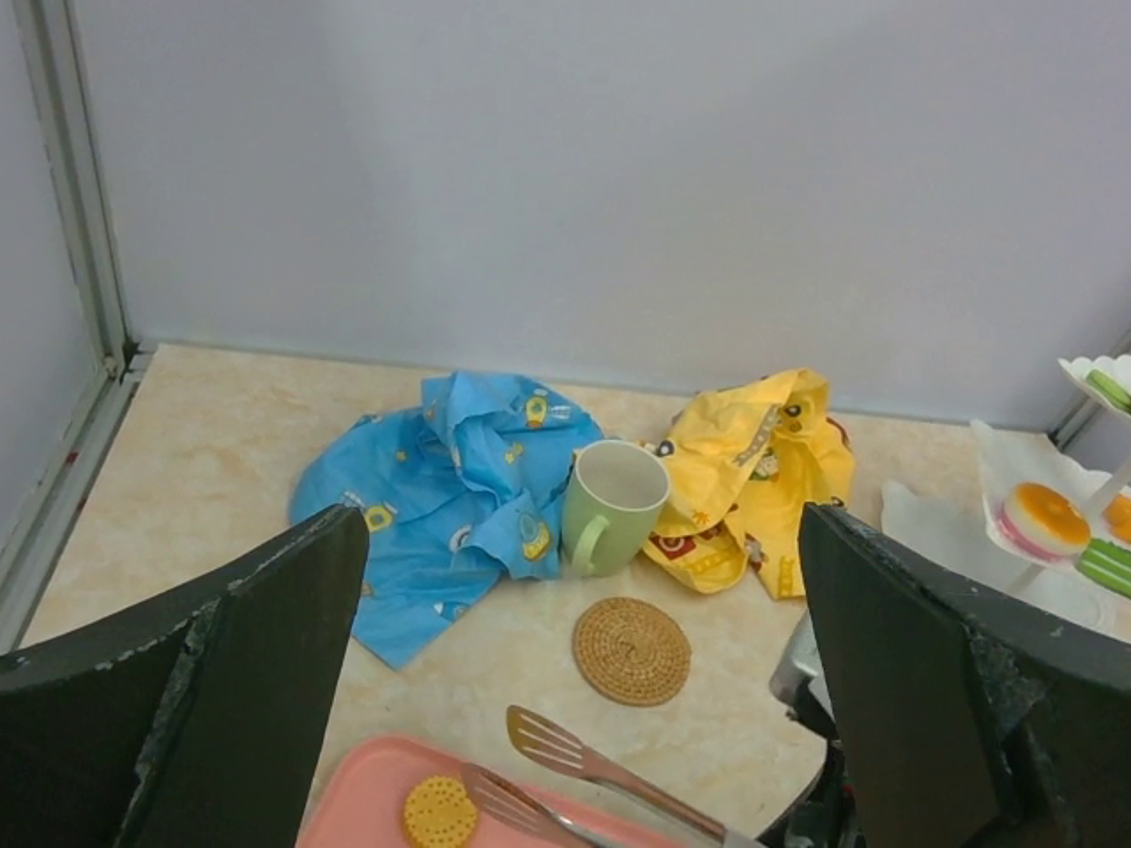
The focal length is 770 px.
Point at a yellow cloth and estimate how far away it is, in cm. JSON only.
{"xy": [783, 476], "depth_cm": 81.0}
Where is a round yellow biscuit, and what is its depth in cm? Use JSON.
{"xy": [439, 813], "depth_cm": 48.5}
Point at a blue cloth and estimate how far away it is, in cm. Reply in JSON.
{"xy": [481, 469], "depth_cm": 64.6}
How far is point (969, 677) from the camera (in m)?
0.083
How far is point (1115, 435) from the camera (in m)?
1.007
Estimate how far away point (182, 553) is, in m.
0.597
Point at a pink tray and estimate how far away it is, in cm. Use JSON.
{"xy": [419, 760], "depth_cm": 51.6}
